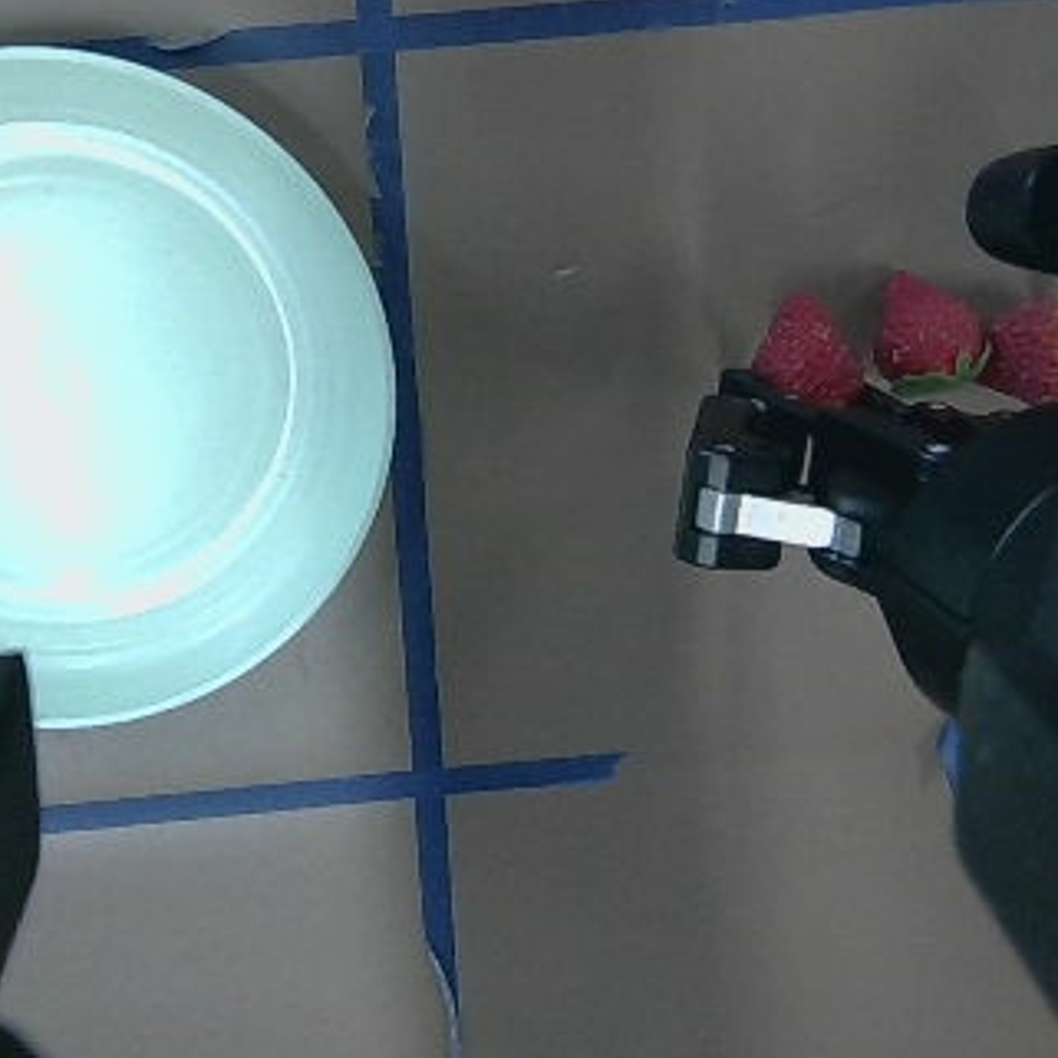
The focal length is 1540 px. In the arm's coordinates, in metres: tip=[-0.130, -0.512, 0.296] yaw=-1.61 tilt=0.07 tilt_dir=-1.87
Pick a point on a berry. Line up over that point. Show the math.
Berry: pixel (931, 337)
Spot straight below the gripper: (378, 227)
Error right in the picture ≈ 0.155 m
Error up in the picture ≈ -0.032 m
Picture right, in the arm's axes = (cos(yaw), sin(yaw)) = (cos(-1.61), sin(-1.61)) = (-0.039, -0.999)
Picture up, in the arm's axes = (-sin(yaw), cos(yaw)) = (0.999, -0.039)
Move = error right × picture right + error up × picture up = 0.155 × (-0.039, -0.999) + (-0.032) × (0.999, -0.039) = (-0.038, -0.154) m
New position = tip + move = (-0.130, -0.512) + (-0.038, -0.154) = (-0.168, -0.666) m
Distance to move = √((-0.038)² + (-0.154)²) = 0.159 m
Lined up before the move (within 0.02 m)? 0.159 ≥ 0.02, so no
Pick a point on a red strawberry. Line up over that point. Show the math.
Red strawberry: pixel (805, 357)
Spot straight below the gripper: (378, 227)
Error right in the picture ≈ 0.121 m
Error up in the picture ≈ -0.037 m
Picture right, in the arm's axes = (cos(yaw), sin(yaw)) = (cos(-1.61), sin(-1.61)) = (-0.039, -0.999)
Picture up, in the arm's axes = (-sin(yaw), cos(yaw)) = (0.999, -0.039)
Move = error right × picture right + error up × picture up = 0.121 × (-0.039, -0.999) + (-0.037) × (0.999, -0.039) = (-0.042, -0.119) m
New position = tip + move = (-0.130, -0.512) + (-0.042, -0.119) = (-0.172, -0.631) m
Distance to move = √((-0.042)² + (-0.119)²) = 0.126 m
Lined up before the move (within 0.02 m)? 0.126 ≥ 0.02, so no
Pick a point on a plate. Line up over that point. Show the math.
Plate: pixel (37, 357)
Spot straight below the gripper: (378, 227)
Error right in the picture ≈ -0.099 m
Error up in the picture ≈ -0.034 m
Picture right, in the arm's axes = (cos(yaw), sin(yaw)) = (cos(-1.61), sin(-1.61)) = (-0.039, -0.999)
Picture up, in the arm's axes = (-sin(yaw), cos(yaw)) = (0.999, -0.039)
Move = error right × picture right + error up × picture up = -0.099 × (-0.039, -0.999) + (-0.034) × (0.999, -0.039) = (-0.030, 0.100) m
New position = tip + move = (-0.130, -0.512) + (-0.030, 0.100) = (-0.160, -0.412) m
Distance to move = √((-0.030)² + 0.100²) = 0.104 m
Lined up before the move (within 0.02 m)? 0.104 ≥ 0.02, so no
